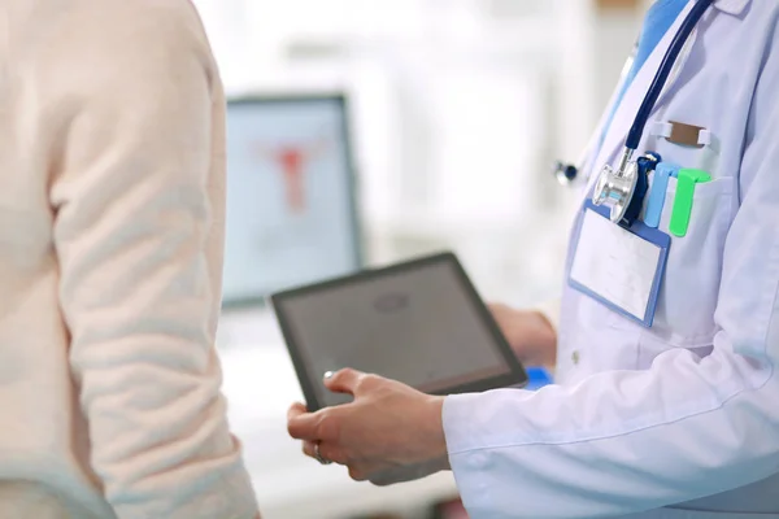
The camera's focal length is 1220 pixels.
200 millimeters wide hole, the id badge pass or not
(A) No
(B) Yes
B

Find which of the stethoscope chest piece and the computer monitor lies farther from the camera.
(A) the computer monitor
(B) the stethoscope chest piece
A

